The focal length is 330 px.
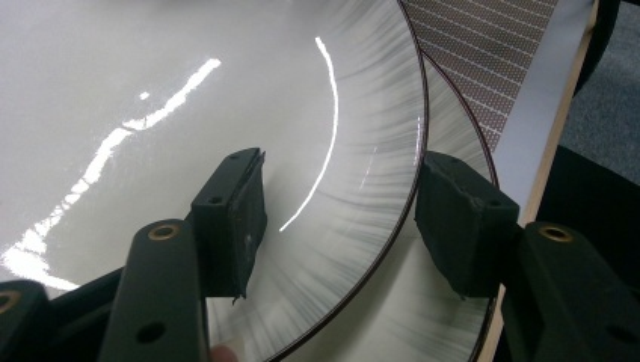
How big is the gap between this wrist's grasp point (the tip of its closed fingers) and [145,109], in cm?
10.0

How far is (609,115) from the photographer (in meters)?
1.058

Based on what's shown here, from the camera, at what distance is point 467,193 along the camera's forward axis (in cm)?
7.9

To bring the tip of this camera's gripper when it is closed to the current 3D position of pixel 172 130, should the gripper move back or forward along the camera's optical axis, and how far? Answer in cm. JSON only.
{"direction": "forward", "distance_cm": 2.8}

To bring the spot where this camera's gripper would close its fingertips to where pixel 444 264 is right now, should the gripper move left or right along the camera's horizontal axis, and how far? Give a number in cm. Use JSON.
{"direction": "right", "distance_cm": 2.4}

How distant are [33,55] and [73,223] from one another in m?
0.106

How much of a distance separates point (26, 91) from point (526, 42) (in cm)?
26.4

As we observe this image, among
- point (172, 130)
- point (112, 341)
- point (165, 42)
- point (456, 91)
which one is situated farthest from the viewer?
point (165, 42)

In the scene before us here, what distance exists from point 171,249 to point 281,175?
68 millimetres

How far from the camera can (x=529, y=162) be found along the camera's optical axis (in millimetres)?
155

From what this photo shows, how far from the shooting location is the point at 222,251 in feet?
0.252

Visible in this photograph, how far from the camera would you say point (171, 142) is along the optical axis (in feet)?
0.450

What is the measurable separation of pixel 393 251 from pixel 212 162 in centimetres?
7.8

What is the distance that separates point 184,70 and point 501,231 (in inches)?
5.89

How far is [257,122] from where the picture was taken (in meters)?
0.144

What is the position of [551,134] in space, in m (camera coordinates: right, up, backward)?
(0.119, 0.023, -0.166)

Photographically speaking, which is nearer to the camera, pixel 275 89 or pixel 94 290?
pixel 94 290

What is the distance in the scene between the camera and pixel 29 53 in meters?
0.163

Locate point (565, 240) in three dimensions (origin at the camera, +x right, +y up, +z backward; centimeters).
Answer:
(5.2, -1.3, -6.9)

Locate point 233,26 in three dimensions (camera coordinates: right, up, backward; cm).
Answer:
(-4.3, 7.7, -16.3)

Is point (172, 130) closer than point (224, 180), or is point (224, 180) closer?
point (224, 180)

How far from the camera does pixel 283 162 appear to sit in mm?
134

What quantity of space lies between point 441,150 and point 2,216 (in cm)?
16.2

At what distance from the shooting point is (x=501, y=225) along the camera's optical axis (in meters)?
0.073

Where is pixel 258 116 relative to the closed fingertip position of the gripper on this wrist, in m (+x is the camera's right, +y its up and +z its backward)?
(-0.037, 0.030, -0.034)

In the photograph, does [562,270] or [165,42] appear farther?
[165,42]

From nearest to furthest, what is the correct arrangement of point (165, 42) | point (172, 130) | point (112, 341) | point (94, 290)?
point (112, 341)
point (94, 290)
point (172, 130)
point (165, 42)
